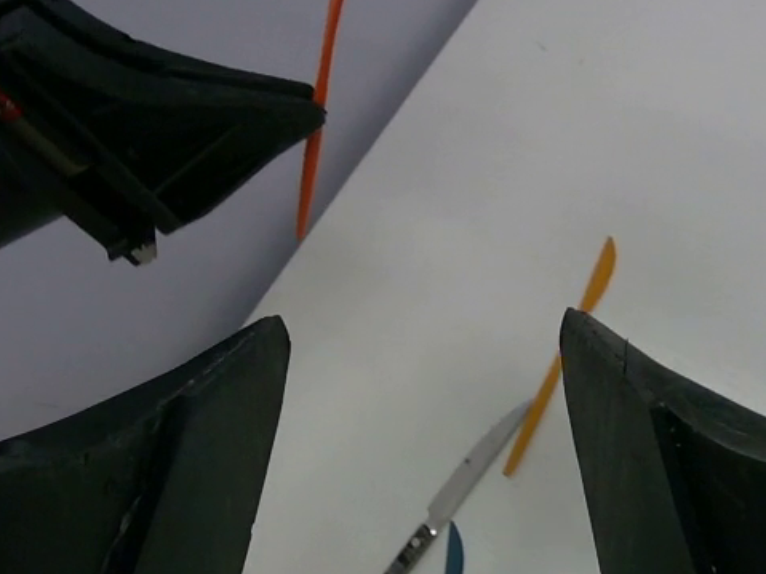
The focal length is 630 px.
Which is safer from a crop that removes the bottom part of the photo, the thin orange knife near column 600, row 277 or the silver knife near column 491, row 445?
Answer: the thin orange knife
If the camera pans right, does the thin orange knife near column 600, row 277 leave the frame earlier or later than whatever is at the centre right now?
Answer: later
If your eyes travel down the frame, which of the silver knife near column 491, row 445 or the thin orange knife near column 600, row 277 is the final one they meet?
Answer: the silver knife
